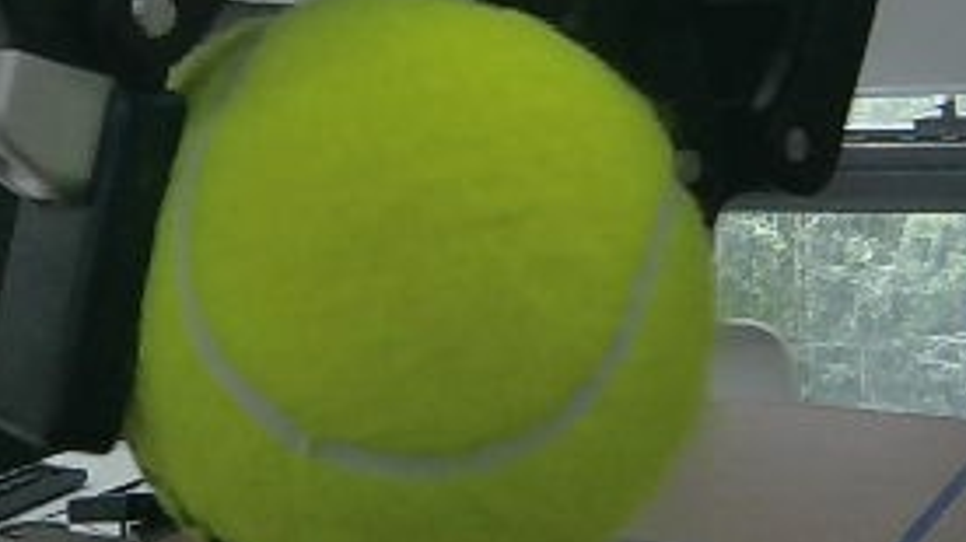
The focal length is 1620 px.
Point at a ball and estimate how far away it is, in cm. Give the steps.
Location: (425, 302)
Endpoints: (154, 254), (708, 355)
Apparent span = sqrt((708 - 154)**2 + (355 - 254)**2) = 563 px
True span ~ 7.8 cm
Distance = focal length * true span / apparent span = 1620 * 7.8 / 563 = 22.4 cm
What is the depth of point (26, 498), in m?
1.416
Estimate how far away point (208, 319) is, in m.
0.215
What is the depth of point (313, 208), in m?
0.213
